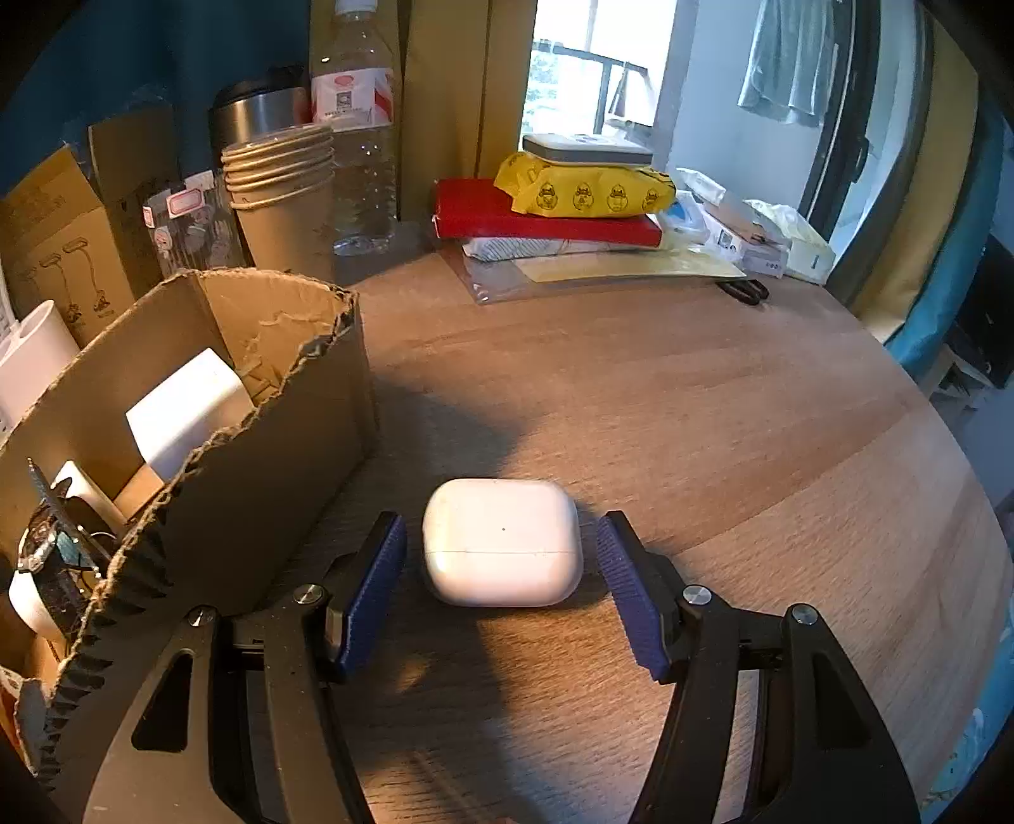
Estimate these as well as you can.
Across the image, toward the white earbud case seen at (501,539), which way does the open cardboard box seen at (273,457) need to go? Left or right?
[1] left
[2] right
[2] right
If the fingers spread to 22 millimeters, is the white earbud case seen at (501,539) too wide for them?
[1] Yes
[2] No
[1] Yes
